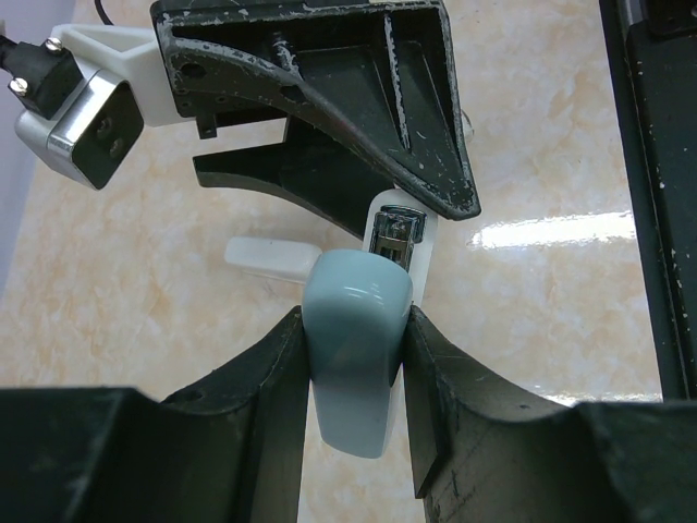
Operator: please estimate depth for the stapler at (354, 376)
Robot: Approximately 12.4cm.
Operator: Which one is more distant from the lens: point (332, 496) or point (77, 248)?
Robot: Point (77, 248).
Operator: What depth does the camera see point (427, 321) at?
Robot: Approximately 12.5cm.
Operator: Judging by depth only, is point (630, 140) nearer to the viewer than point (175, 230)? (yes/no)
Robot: Yes.
